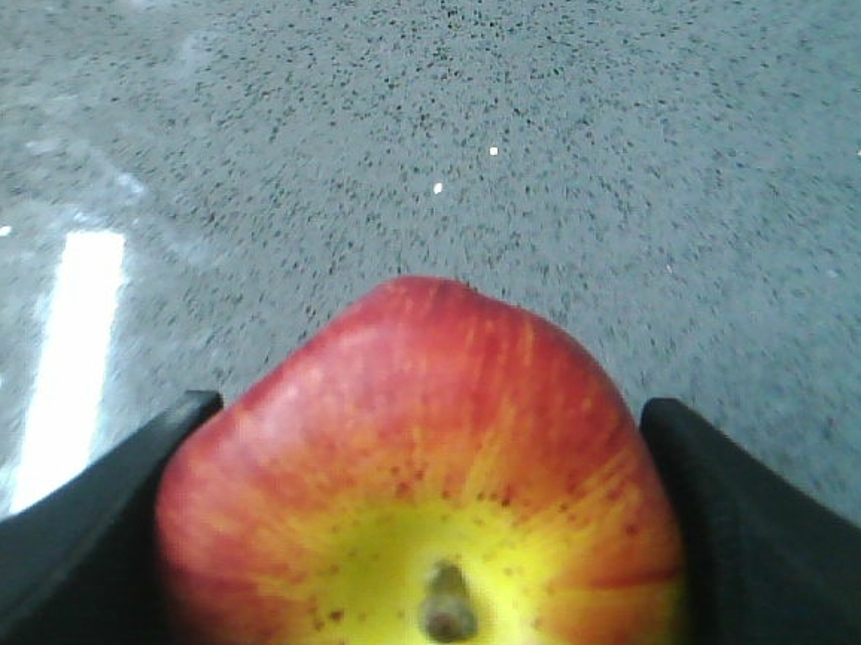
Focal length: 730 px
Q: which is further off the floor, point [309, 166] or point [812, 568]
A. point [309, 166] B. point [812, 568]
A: B
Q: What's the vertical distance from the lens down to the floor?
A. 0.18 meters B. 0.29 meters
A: B
